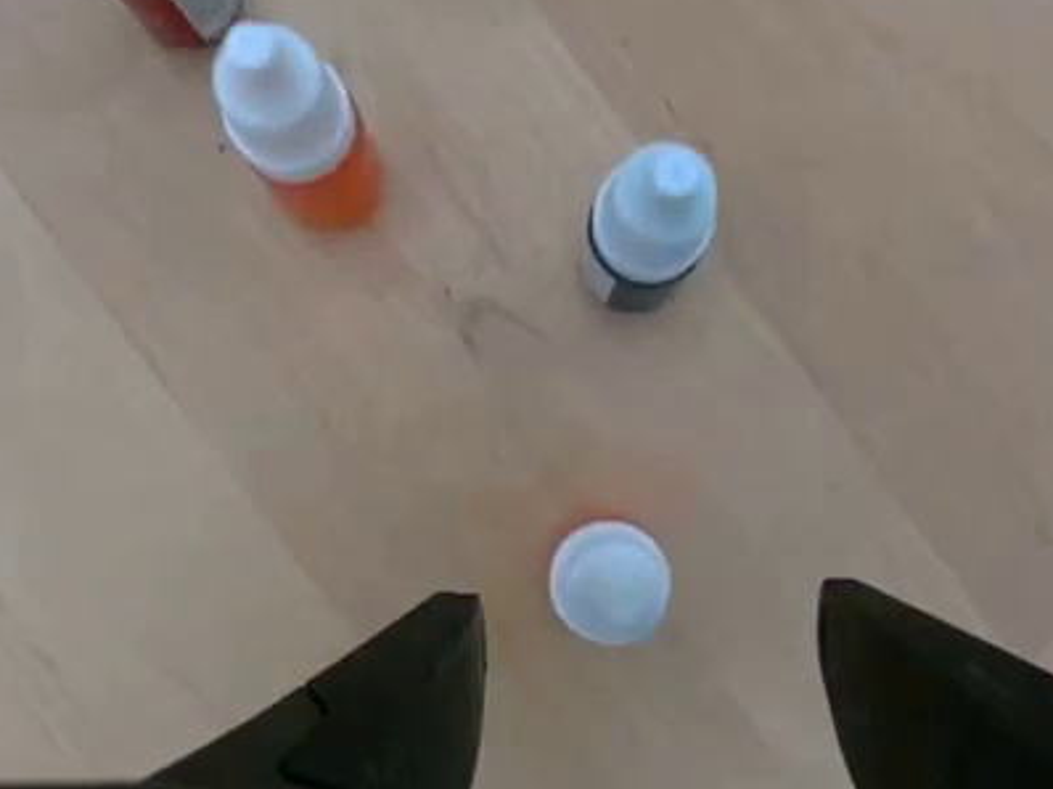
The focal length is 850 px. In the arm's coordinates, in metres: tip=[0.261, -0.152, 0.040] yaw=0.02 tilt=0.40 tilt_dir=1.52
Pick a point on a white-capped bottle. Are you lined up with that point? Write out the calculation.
White-capped bottle: at (609, 581)
Where the gripper would land: (654, 611)
Error right in the image ≈ -0.005 m
Error up in the image ≈ 0.004 m
Image right, in the arm's axes = (cos(yaw), sin(yaw)) = (cos(0.02), sin(0.02)) = (1.000, 0.020)
Image up, in the arm's axes = (-sin(yaw), cos(yaw)) = (-0.020, 1.000)
Move = error right · image right + error up · image up = -0.005 · (1.000, 0.020) + 0.004 · (-0.020, 1.000) = (-0.005, 0.004) m
Target = tip + move = (0.261, -0.152) + (-0.005, 0.004) = (0.256, -0.148) m
Distance to move = √((-0.005)² + 0.004²) = 0.006 m
Lined up (within 0.02 m)? 0.006 < 0.02, so yes
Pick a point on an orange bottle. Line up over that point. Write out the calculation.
Orange bottle: at (297, 123)
Where the gripper would land: (654, 611)
Error right in the image ≈ -0.047 m
Error up in the image ≈ 0.064 m
Image right, in the arm's axes = (cos(yaw), sin(yaw)) = (cos(0.02), sin(0.02)) = (1.000, 0.020)
Image up, in the arm's axes = (-sin(yaw), cos(yaw)) = (-0.020, 1.000)
Move = error right · image right + error up · image up = -0.047 · (1.000, 0.020) + 0.064 · (-0.020, 1.000) = (-0.048, 0.063) m
Target = tip + move = (0.261, -0.152) + (-0.048, 0.063) = (0.213, -0.089) m
Distance to move = √((-0.048)² + 0.063²) = 0.079 m
Lined up to begin with (within 0.02 m)? 0.079 ≥ 0.02, so no
